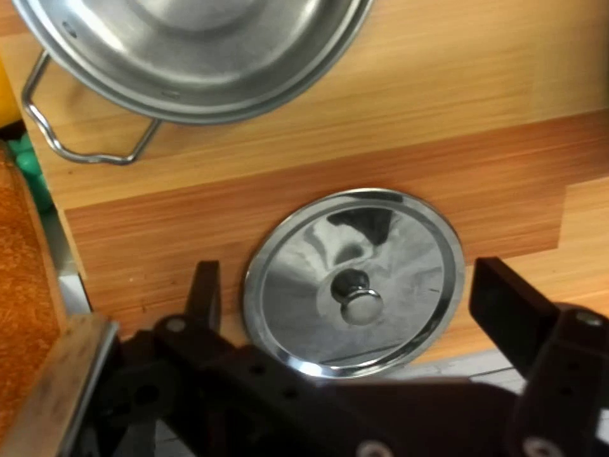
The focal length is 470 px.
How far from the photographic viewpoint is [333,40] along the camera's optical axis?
152 mm

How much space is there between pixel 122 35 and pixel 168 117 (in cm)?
3.0

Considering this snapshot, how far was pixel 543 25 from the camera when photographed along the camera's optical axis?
0.177 meters

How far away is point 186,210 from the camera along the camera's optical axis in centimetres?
18.3

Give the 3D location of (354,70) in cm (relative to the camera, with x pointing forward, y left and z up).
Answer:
(17.2, -1.8, 5.8)

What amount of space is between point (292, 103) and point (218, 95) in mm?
33

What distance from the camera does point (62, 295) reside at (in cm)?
18.7

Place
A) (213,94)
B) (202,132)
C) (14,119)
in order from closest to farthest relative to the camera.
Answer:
1. (213,94)
2. (202,132)
3. (14,119)

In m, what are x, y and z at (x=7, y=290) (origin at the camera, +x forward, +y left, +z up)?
(0.173, 0.115, -0.024)

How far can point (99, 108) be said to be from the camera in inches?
6.33

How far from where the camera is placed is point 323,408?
0.084 metres

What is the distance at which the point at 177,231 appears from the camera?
186mm

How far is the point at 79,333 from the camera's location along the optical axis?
10.4 cm

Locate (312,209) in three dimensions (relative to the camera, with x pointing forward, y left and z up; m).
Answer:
(0.190, -0.003, 0.008)

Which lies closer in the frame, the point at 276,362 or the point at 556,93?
the point at 276,362

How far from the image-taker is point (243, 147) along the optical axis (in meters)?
0.176

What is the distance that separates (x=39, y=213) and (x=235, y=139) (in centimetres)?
11.2

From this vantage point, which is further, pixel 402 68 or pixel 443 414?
pixel 402 68

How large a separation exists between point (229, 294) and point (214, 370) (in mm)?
101

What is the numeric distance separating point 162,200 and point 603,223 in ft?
0.642

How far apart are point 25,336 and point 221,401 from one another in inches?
4.11

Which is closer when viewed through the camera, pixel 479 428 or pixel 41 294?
pixel 479 428

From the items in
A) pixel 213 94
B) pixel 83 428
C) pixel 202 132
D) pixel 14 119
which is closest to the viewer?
pixel 83 428
